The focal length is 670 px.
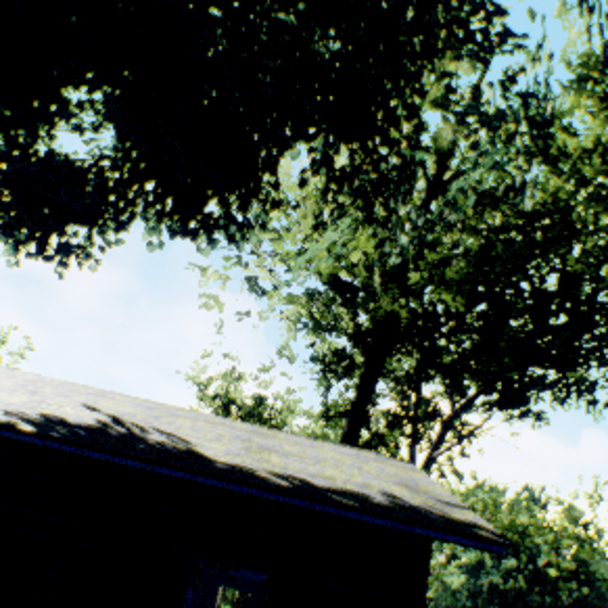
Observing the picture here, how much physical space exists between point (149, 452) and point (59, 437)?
112 centimetres

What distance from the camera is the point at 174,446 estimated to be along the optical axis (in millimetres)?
9351

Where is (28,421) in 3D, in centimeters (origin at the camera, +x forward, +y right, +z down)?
(862, -365, 156)

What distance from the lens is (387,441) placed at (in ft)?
81.2

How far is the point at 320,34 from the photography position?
38.1 feet

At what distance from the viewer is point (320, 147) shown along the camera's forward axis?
16669 mm

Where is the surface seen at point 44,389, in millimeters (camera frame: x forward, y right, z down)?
(12441, -4929, 1650)

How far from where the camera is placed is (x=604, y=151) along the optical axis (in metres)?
21.2

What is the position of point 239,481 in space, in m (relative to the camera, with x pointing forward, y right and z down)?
(7.99, -0.80, 2.17)

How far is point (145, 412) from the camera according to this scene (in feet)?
41.0

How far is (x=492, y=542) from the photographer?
315 inches

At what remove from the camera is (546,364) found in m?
30.8

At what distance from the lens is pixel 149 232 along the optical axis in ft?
44.2
